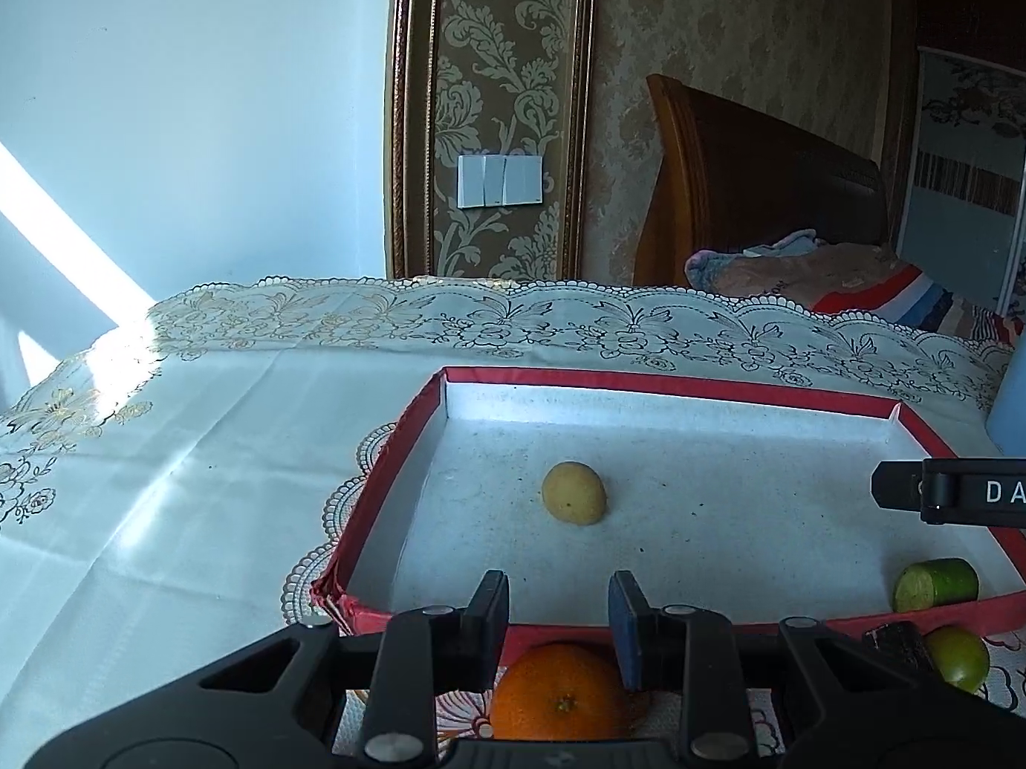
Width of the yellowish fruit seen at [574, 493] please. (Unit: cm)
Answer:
3.1 cm
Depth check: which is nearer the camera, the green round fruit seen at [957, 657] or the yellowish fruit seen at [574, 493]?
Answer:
The green round fruit
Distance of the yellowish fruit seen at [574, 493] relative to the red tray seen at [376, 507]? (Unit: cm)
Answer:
9.0 cm
